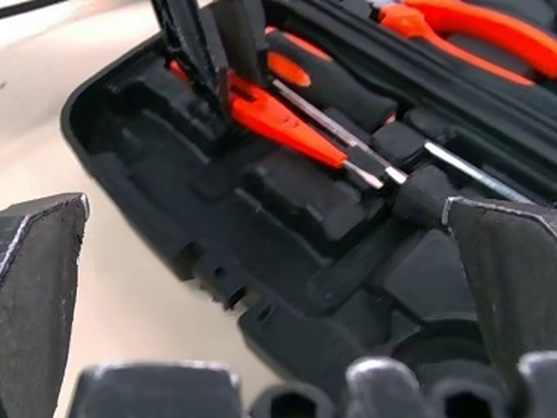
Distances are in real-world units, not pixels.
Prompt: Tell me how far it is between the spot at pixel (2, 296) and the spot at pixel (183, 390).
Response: 27mm

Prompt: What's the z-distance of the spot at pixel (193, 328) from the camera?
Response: 227mm

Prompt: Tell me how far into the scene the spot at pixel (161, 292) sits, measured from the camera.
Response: 236mm

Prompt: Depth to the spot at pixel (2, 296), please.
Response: 64mm

